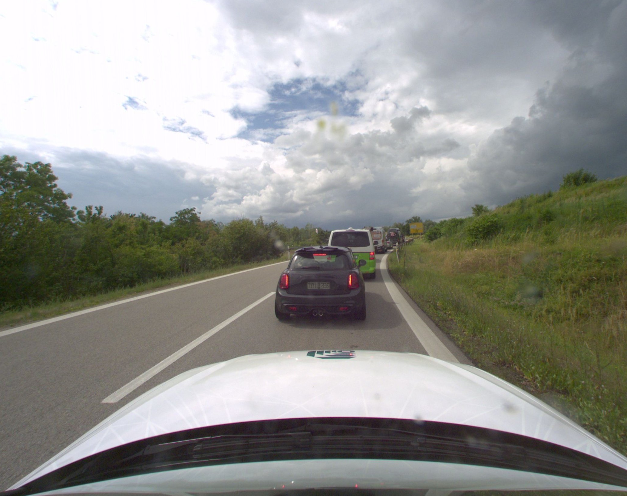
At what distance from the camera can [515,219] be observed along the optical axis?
70.1ft

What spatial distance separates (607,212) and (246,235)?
84.0 ft

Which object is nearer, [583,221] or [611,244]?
[611,244]

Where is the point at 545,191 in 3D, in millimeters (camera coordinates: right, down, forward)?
(23749, -5703, 28730)

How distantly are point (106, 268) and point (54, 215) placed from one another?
24.5 ft

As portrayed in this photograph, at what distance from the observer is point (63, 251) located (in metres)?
14.3

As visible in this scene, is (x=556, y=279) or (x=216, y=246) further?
(x=216, y=246)

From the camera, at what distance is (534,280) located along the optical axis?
836 centimetres

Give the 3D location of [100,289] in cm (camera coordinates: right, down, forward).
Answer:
(-977, 185, 1404)

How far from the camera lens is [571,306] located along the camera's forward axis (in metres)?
6.35

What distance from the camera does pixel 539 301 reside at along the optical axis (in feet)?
22.1

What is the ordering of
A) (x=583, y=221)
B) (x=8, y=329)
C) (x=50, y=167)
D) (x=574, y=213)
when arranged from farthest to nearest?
(x=50, y=167) → (x=574, y=213) → (x=583, y=221) → (x=8, y=329)

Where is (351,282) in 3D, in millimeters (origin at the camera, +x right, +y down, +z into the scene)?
(708, 604, 5339)

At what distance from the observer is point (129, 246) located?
17496 mm

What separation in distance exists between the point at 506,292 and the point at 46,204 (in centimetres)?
2271

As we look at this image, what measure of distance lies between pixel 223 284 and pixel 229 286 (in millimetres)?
487

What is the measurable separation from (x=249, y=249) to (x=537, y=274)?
27619 mm

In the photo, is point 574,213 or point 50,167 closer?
point 574,213

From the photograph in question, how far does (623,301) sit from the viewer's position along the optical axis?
226 inches

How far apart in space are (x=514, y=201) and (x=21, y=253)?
139 ft

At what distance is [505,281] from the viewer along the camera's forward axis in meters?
9.17

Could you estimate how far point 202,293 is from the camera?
9121mm

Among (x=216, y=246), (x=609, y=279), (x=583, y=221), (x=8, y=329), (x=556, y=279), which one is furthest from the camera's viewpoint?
(x=216, y=246)
